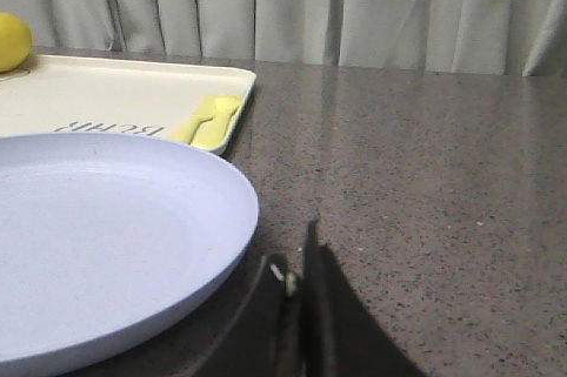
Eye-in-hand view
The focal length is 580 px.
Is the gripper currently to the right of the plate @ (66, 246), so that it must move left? Yep
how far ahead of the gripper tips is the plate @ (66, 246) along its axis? 178mm
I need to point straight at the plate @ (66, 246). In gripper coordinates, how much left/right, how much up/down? Left by 126mm and down by 96mm
